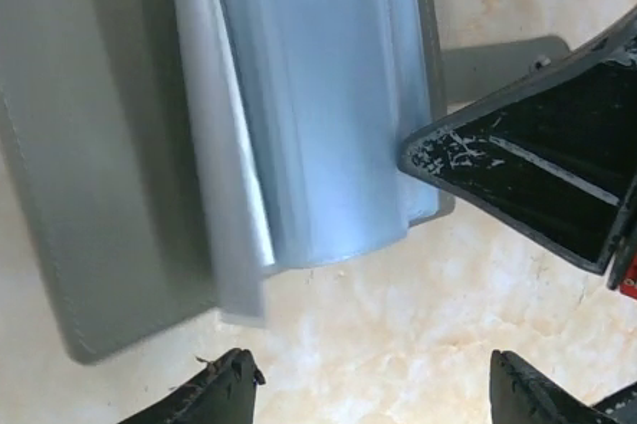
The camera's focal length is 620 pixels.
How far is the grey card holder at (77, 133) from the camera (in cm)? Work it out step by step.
Physical size ≈ 5.1 cm
Edge pixels: (6, 155), (186, 100)
Size in pixels = √((186 - 6)² + (155 - 100)²) = 188 px
Distance from the camera = focal length · physical size / size in pixels = 620 · 5.1 / 188 = 16.8 cm
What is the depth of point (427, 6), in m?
0.23
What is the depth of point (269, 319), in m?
0.21
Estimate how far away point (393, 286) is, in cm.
24.5
